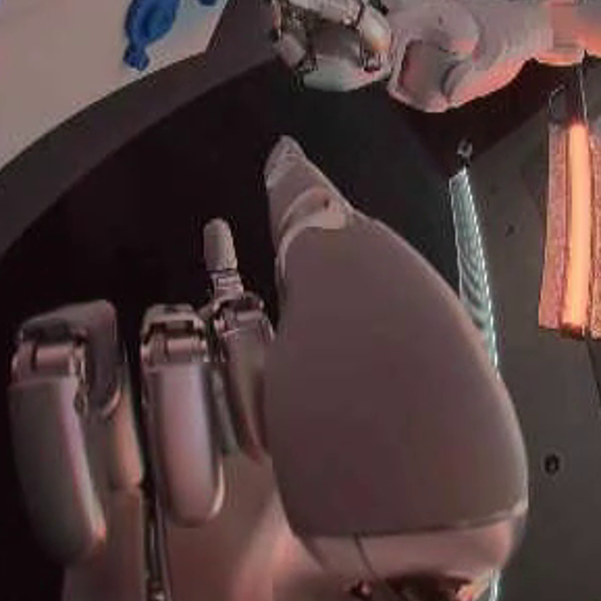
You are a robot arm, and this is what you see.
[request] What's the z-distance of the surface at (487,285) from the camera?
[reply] 1.63 m.
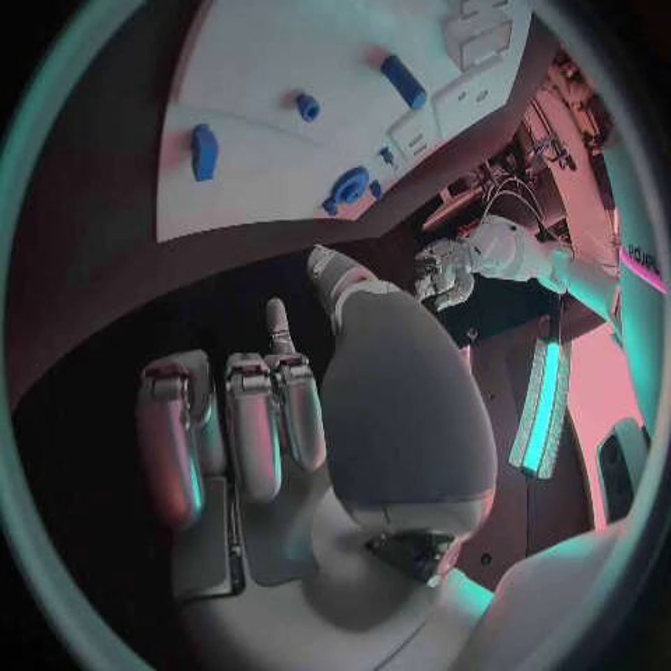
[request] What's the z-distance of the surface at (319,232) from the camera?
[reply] 0.39 m.
